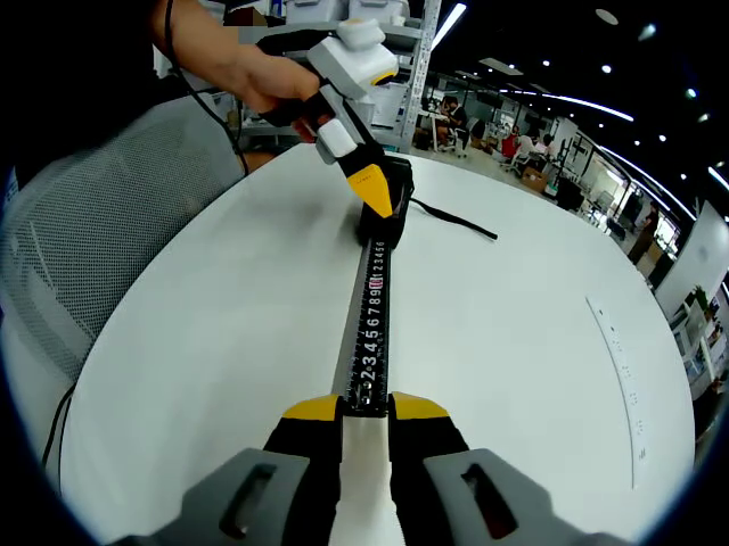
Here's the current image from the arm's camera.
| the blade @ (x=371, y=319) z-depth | 6.2 inches |
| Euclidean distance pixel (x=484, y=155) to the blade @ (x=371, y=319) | 231.2 inches |
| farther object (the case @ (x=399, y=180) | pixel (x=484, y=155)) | Pixel (x=484, y=155) |
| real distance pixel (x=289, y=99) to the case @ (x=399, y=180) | 5.5 inches |
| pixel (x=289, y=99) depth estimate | 7.0 inches |
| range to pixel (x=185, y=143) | 9.0 inches |
